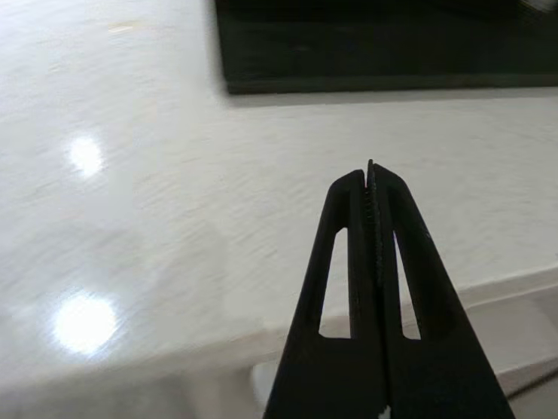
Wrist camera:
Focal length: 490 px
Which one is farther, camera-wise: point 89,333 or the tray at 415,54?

The tray at 415,54

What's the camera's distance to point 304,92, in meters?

0.335 m

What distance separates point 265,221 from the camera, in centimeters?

27.5 cm

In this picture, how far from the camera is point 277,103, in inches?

12.8 in

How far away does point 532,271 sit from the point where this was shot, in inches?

11.5 in

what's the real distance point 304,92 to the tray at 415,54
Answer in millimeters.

114 mm

